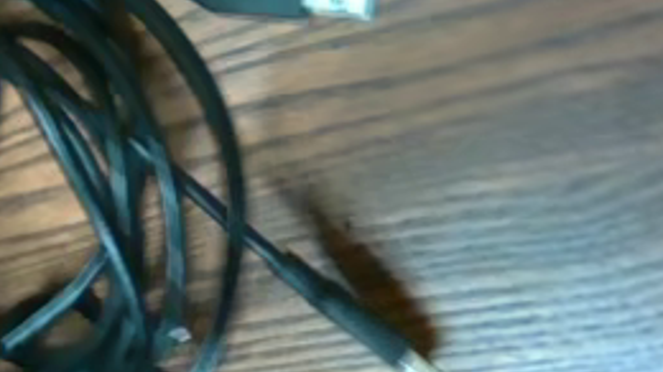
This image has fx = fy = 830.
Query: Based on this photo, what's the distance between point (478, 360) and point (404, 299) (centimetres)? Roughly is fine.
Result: 2 centimetres
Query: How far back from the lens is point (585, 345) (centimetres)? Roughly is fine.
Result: 19 centimetres
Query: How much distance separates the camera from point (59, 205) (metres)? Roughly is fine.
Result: 0.21 metres
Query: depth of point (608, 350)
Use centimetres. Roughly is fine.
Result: 19 centimetres
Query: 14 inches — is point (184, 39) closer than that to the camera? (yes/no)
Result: yes
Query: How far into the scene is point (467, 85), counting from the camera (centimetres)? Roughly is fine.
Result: 18 centimetres
